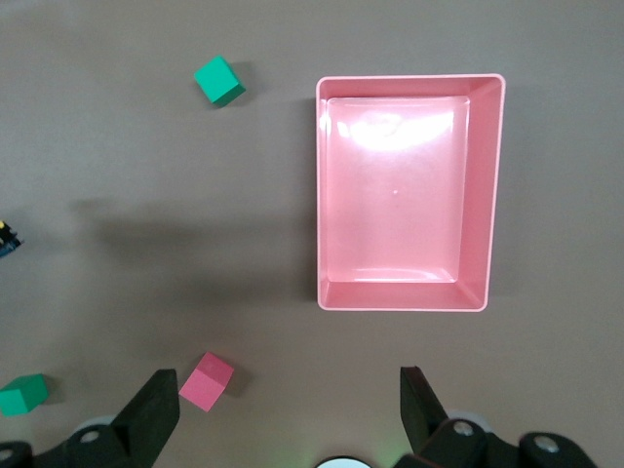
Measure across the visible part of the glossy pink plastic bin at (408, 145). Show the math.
True size ≈ 31.9 cm
Edge pixels: (410, 76), (410, 309)
Size in pixels = 309 - 76 = 233 px
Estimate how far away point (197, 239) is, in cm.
64.3
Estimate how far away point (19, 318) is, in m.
0.695
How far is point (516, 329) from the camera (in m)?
0.637
